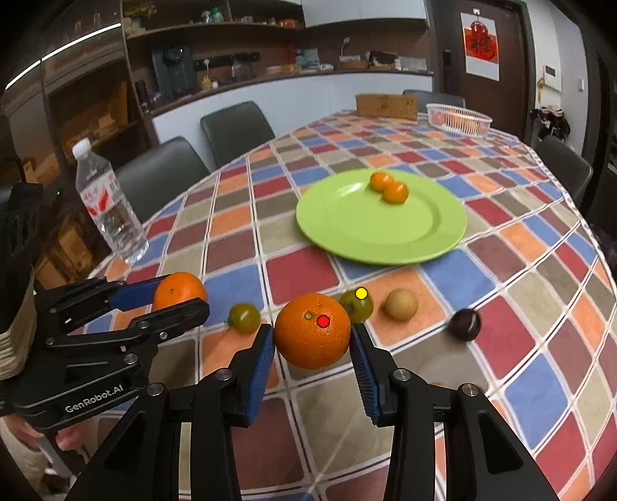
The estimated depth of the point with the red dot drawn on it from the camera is 0.10 meters.
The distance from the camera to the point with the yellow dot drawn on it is 0.19 meters.
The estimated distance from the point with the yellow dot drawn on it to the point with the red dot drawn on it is 0.09 meters.
